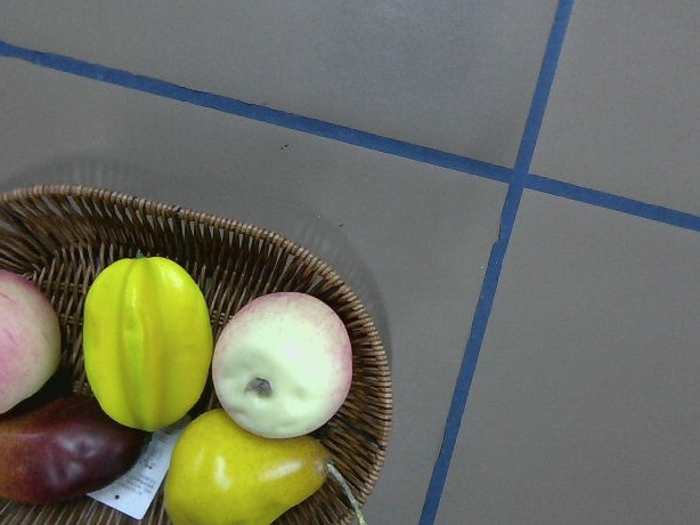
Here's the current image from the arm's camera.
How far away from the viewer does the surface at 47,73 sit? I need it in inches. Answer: roughly 13.8in
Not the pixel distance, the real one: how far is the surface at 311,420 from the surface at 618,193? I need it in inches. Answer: roughly 10.0in
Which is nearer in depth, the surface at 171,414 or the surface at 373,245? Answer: the surface at 171,414
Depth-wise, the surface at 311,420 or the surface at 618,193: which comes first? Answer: the surface at 311,420
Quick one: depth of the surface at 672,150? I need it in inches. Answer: roughly 14.1in
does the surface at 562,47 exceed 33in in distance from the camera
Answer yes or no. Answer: no
